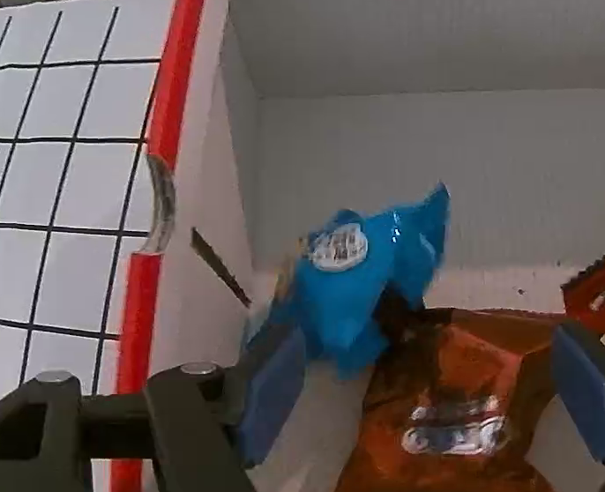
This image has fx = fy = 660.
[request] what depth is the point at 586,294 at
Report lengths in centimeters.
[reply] 20.4
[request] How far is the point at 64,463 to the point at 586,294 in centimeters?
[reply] 17.7
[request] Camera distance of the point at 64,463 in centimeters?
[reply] 7.6
